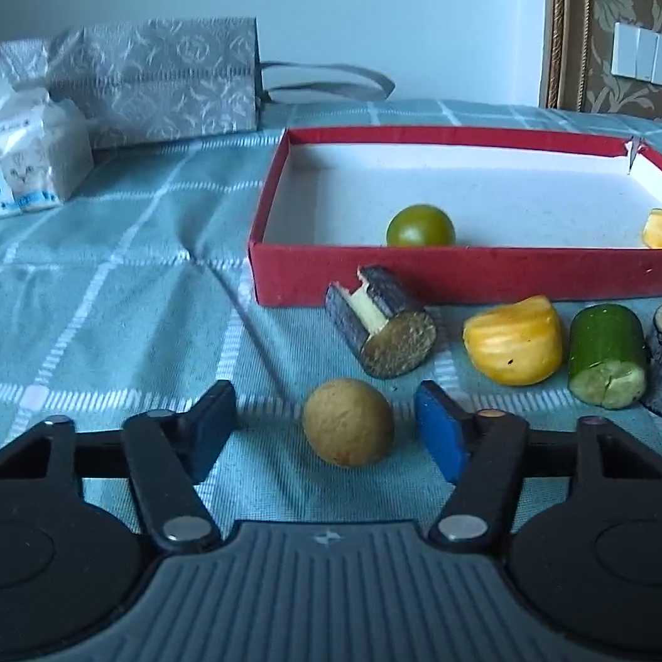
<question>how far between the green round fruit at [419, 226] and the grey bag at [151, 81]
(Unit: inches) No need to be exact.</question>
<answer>Best guess: 13 inches.</answer>
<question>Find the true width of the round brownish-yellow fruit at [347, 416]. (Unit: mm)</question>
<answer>I'd put it at 29 millimeters.</answer>
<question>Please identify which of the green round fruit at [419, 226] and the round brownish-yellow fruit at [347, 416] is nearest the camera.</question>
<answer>That would be the round brownish-yellow fruit.</answer>
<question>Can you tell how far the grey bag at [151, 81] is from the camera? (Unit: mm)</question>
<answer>About 418 millimeters from the camera.</answer>
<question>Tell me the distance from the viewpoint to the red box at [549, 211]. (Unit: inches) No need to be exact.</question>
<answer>Approximately 12 inches.</answer>
